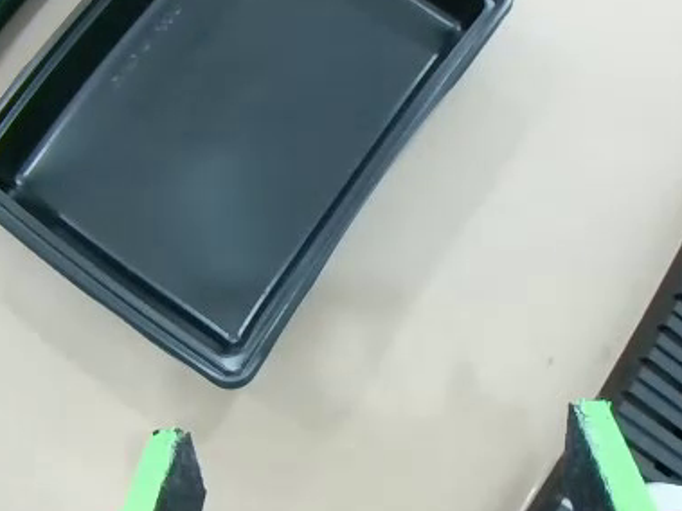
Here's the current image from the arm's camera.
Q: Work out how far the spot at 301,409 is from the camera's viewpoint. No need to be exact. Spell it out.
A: Two hundred forty-one millimetres.
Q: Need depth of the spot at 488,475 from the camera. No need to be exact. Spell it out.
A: Two hundred forty-three millimetres.
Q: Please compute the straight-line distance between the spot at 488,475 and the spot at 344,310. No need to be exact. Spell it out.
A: Eighty-seven millimetres.
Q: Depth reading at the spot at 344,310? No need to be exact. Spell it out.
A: Two hundred forty-eight millimetres.
